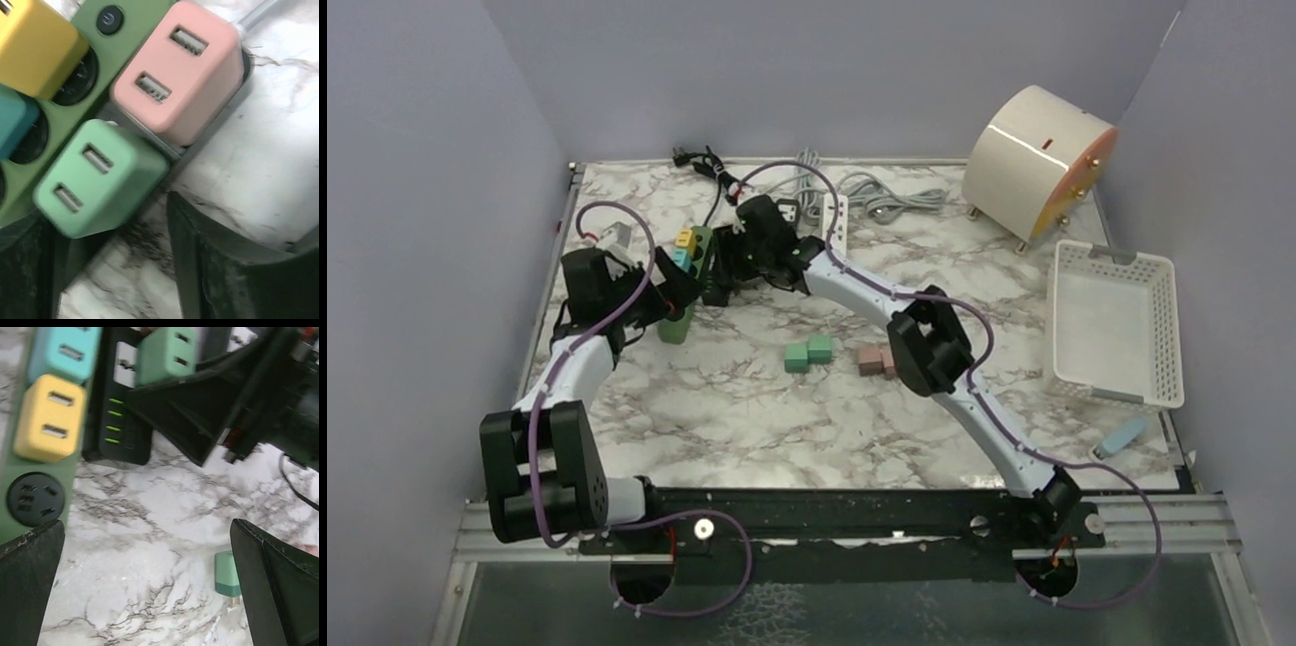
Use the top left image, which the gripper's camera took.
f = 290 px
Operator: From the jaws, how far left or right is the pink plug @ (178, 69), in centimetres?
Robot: Right: 2.2 centimetres.
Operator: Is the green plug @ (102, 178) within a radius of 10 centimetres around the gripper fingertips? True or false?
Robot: True.
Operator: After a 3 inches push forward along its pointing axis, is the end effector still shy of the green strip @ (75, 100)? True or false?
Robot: False.
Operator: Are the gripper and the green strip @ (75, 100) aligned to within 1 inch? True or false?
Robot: False.
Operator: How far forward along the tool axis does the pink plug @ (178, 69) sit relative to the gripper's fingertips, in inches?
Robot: 0.2 inches.
